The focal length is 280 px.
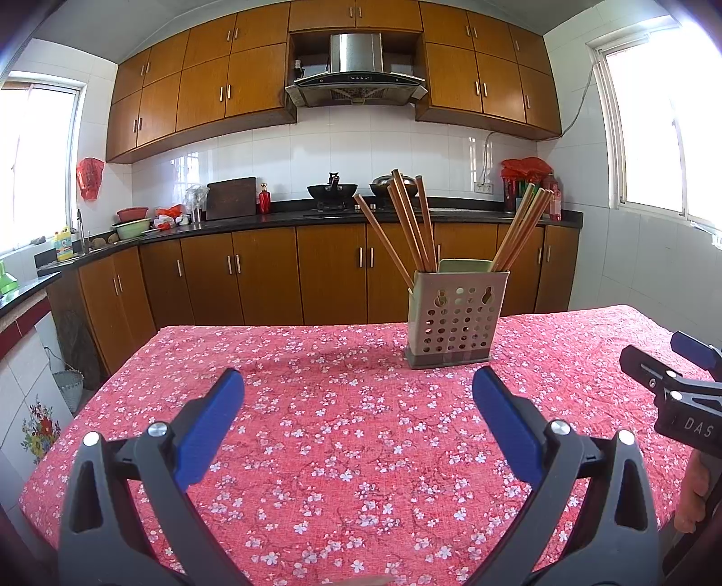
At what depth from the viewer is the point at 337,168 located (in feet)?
6.170

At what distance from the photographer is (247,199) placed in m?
1.857

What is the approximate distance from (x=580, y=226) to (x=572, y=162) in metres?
0.494

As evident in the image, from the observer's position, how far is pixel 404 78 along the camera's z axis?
1.287m

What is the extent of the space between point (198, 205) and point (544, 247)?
2518 millimetres

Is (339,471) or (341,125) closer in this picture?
(339,471)

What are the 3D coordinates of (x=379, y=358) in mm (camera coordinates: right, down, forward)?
(30, 96, 408)

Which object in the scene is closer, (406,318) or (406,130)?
(406,318)

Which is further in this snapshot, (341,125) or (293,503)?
(341,125)

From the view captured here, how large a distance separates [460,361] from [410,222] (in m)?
0.221

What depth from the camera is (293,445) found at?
250 mm

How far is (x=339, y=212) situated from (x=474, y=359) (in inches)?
52.63

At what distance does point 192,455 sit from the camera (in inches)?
2.47

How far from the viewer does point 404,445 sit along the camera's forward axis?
0.249m

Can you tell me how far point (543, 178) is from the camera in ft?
5.430

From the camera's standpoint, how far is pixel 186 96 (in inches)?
50.35

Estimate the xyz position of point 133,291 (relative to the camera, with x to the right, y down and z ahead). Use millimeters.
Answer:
(-1488, -20, 1379)

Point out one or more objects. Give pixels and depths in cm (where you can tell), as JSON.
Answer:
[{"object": "dark countertop", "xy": [315, 217], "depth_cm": 147.9}, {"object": "wok", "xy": [333, 189], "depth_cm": 153.5}, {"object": "small bin", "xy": [67, 383]}, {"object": "perforated grey utensil holder", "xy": [455, 318], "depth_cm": 36.1}, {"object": "red floral tablecloth", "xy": [342, 433], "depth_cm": 26.8}]
